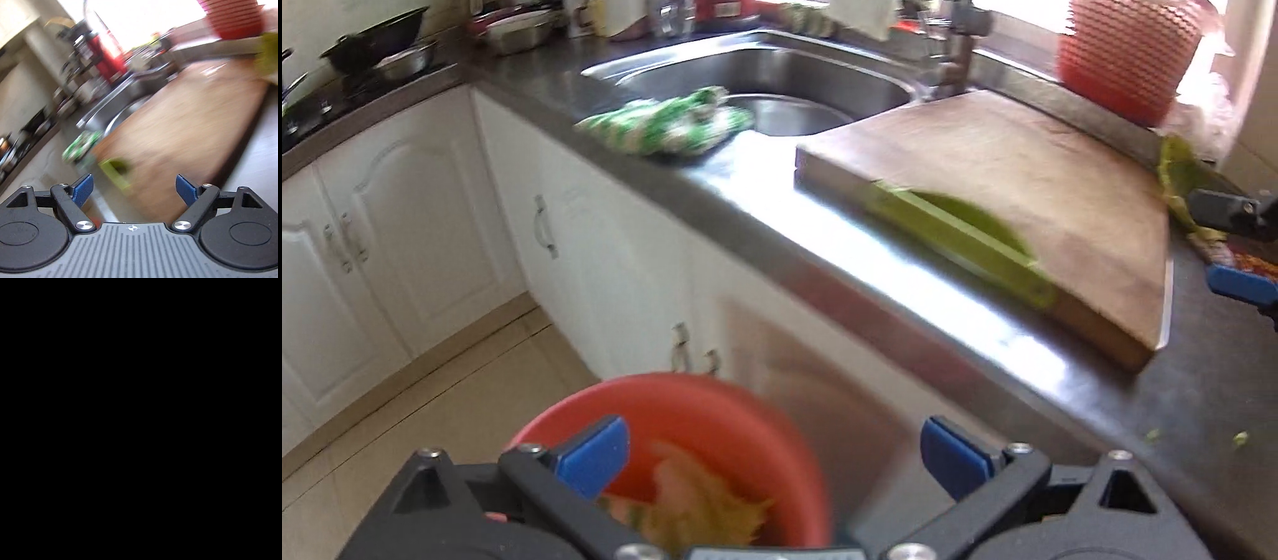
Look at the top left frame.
Q: Checking: how far is the cutting board located at x=184, y=119 from my camera right now? In cm, please. Digits only.
A: 25
Q: Find the depth of point x=274, y=99. In cm, please. Digits only.
A: 18
Q: Which one is less deep in the scene, point x=96, y=83 or point x=189, y=188?
A: point x=189, y=188
